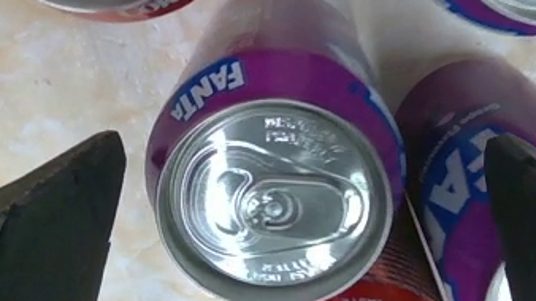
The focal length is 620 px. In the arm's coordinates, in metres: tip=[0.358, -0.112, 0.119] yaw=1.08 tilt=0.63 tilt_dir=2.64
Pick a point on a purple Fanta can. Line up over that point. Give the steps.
Purple Fanta can: at (278, 206)
Spot straight below the gripper: (305, 151)
Offset right in the picture ≈ -0.006 m
Offset up in the picture ≈ -0.006 m
Picture right, in the arm's axes = (cos(yaw), sin(yaw)) = (cos(1.08), sin(1.08)) = (0.471, 0.882)
Picture up, in the arm's axes = (-sin(yaw), cos(yaw)) = (-0.882, 0.471)
Move = offset right × picture right + offset up × picture up = -0.006 × (0.471, 0.882) + (-0.006) × (-0.882, 0.471) = (0.002, -0.008) m
New position = tip + move = (0.358, -0.112) + (0.002, -0.008) = (0.360, -0.120) m
Length of the move = √(0.002² + (-0.008)²) = 0.008 m
Lined up before the move (within 0.02 m)? 0.008 < 0.02, so yes
